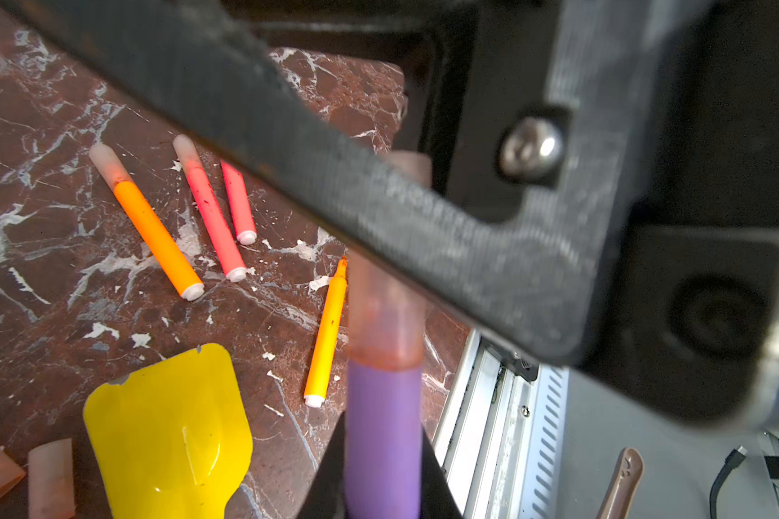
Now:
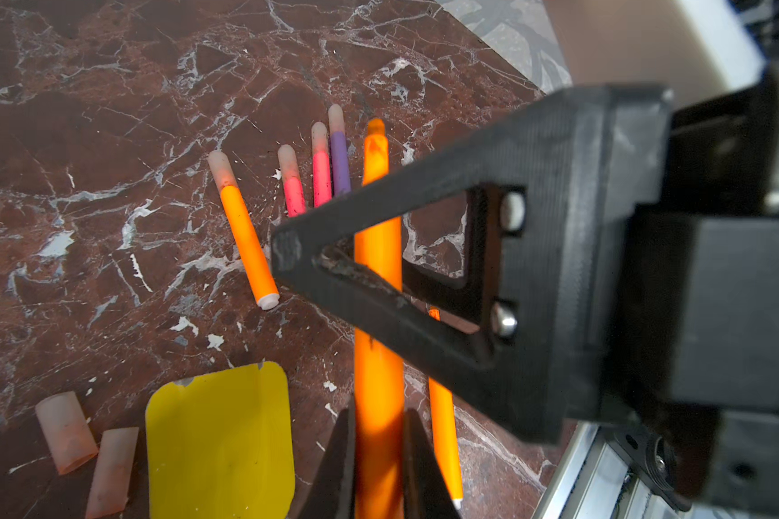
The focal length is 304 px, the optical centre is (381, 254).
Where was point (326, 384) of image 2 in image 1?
[265, 355]
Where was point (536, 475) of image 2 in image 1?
[442, 383]
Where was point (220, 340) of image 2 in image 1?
[146, 338]
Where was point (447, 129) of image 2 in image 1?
[342, 115]
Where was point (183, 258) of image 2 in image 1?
[81, 263]
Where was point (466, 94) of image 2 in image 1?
[355, 81]
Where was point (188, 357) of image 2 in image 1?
[112, 361]
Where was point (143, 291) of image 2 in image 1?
[37, 305]
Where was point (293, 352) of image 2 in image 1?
[228, 334]
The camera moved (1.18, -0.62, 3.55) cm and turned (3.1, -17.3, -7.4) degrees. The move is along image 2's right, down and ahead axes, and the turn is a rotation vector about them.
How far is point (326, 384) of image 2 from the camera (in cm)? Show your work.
In image 1: (265, 355)
Lens distortion: small, but non-square pixels can throw off triangulation
Depth: about 20.7 cm
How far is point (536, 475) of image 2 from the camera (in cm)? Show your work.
In image 1: (442, 383)
Lens distortion: small, but non-square pixels can throw off triangulation
Depth: about 21.3 cm
